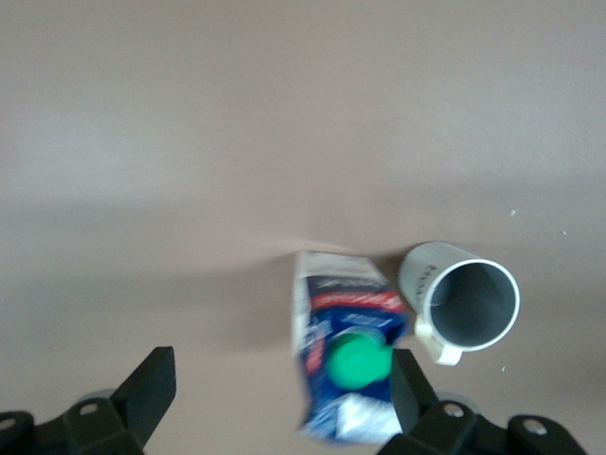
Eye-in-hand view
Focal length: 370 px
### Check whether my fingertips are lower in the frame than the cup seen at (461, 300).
yes

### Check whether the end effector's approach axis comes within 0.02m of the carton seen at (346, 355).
no

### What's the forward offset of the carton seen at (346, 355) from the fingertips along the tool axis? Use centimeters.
4.2

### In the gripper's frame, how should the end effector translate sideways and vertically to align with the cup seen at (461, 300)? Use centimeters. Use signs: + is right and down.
(17.3, 3.0)

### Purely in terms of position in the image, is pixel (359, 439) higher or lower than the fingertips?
lower

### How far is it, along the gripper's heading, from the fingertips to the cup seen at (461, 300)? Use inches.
8.6

